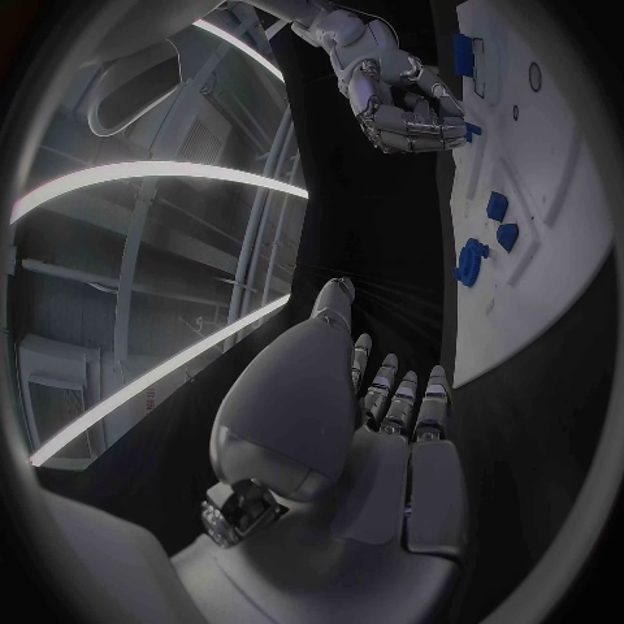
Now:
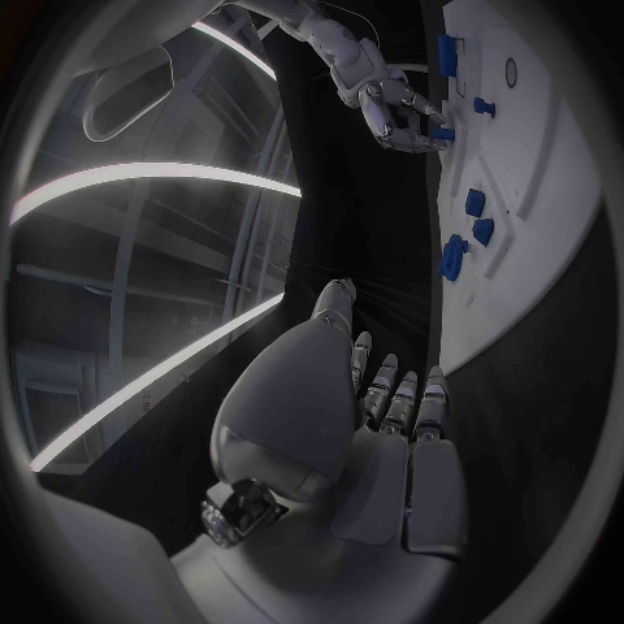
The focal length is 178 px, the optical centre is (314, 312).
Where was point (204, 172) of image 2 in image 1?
[211, 171]
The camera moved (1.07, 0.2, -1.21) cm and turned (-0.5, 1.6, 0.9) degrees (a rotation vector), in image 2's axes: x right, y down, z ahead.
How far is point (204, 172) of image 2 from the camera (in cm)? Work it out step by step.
In image 1: (211, 171)
Lens distortion: too large to triangulate
Depth by eye ≈ 113.7 cm
